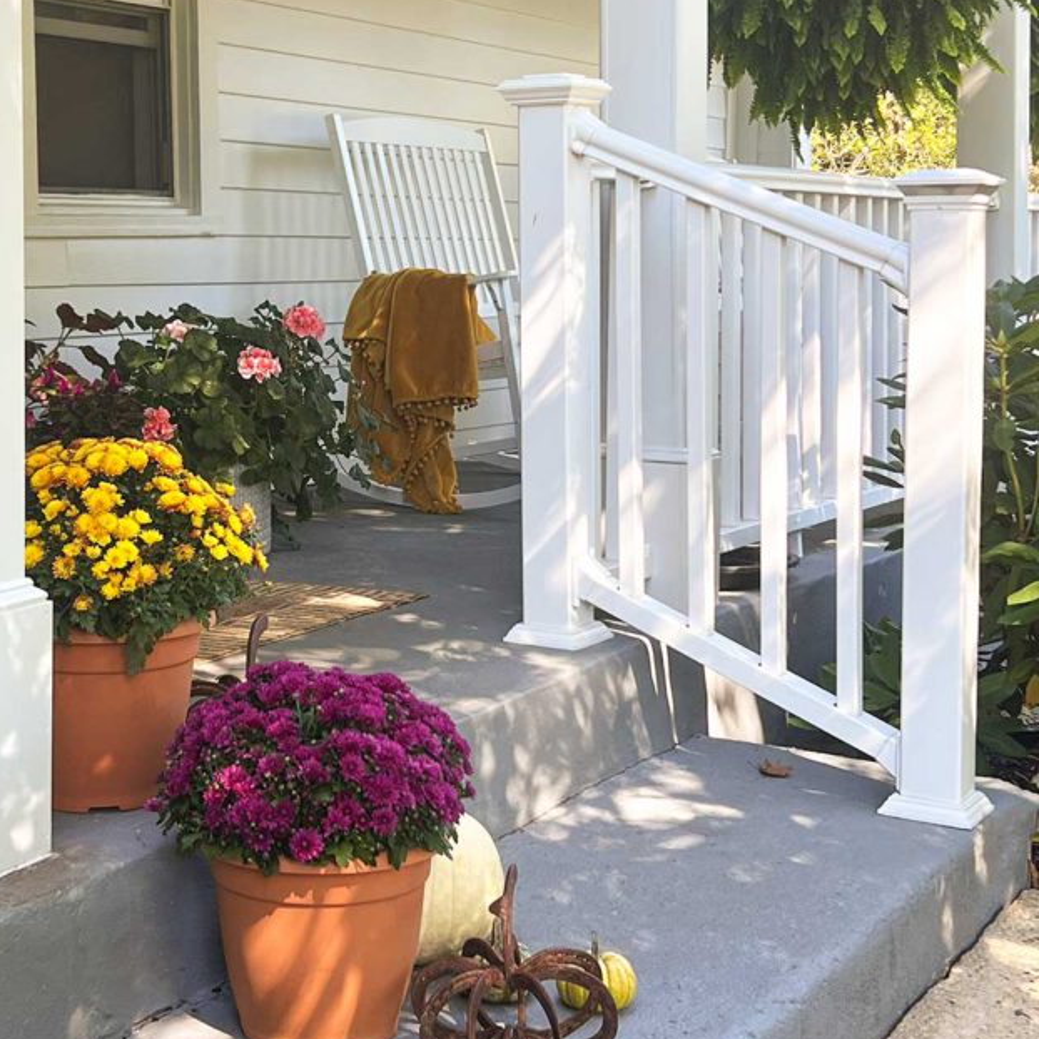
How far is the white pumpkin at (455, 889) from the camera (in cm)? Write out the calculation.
Edge pixels: (465, 814), (426, 962)
Actual size ≈ 20.8 cm
Size in pixels = √((465 - 426)² + (962 - 814)²) = 153 px
Focal length ≈ 1820 px
Depth = focal length × actual size / size in pixels = 1820 × 20.8 / 153 = 247.4 cm
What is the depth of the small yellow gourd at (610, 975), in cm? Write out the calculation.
Edge pixels: (557, 984), (637, 984)
Actual size ≈ 10.2 cm
Size in pixels = 637 - 557 = 80 px
Depth = focal length × actual size / size in pixels = 1820 × 10.2 / 80 = 232.1 cm
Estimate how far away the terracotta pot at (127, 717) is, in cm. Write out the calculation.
Edge pixels: (121, 644), (121, 811)
Actual size ≈ 22.3 cm
Size in pixels = 811 - 644 = 167 px
Depth = focal length × actual size / size in pixels = 1820 × 22.3 / 167 = 243.0 cm
